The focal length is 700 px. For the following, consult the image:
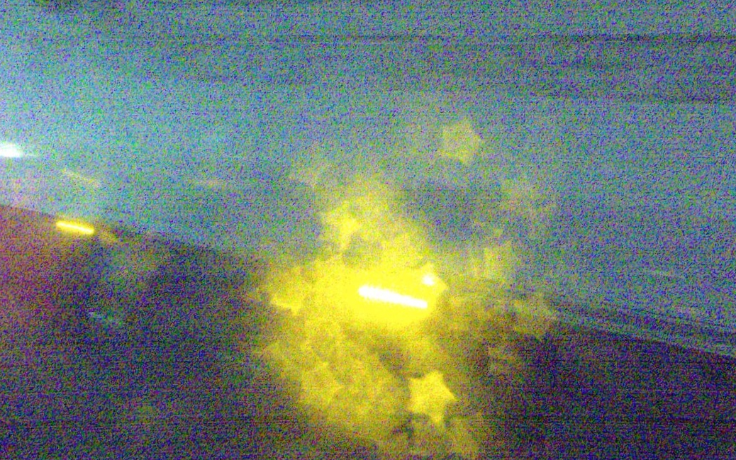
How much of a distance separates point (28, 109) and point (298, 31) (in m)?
2.64

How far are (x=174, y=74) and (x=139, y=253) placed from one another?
116 cm

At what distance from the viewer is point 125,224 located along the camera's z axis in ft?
15.8

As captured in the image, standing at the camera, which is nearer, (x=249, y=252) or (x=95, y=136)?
(x=249, y=252)

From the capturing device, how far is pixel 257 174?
4.20m

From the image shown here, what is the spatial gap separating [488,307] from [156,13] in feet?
9.91

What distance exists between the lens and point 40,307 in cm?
542

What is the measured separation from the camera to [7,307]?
5428 millimetres

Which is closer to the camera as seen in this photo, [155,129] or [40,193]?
[155,129]

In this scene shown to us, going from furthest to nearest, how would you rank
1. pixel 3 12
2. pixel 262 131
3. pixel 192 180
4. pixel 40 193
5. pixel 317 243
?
pixel 3 12
pixel 40 193
pixel 192 180
pixel 262 131
pixel 317 243

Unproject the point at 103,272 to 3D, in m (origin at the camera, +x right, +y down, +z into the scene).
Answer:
(-1.84, 0.28, 5.05)

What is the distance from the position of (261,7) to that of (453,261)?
6.41ft

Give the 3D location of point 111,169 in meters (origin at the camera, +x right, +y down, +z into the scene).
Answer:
(-1.75, -0.40, 4.94)

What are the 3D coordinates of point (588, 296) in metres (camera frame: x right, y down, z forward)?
(0.98, 0.28, 3.05)

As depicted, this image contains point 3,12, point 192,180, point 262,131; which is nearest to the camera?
point 262,131

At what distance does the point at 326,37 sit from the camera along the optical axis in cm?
394

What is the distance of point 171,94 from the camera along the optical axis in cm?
463

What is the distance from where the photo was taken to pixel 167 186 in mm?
4608

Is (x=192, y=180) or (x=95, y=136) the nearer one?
(x=192, y=180)

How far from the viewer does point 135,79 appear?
15.9ft

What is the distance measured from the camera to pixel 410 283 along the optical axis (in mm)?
3536

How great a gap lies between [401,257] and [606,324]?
1.10m

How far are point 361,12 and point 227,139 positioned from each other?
1154 millimetres
